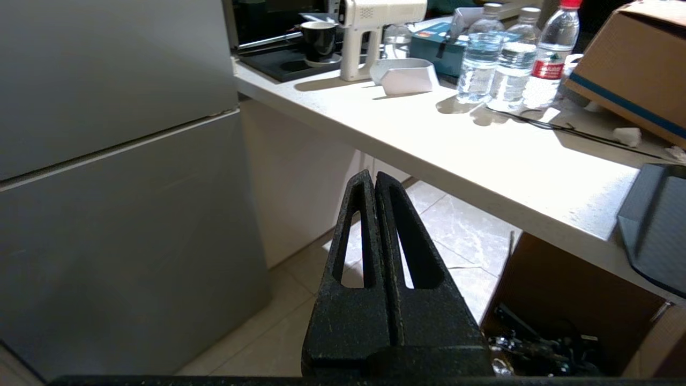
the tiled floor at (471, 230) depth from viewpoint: 63 inches
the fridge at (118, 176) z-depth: 28 inches
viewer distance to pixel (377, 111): 28 inches
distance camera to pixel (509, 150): 23 inches
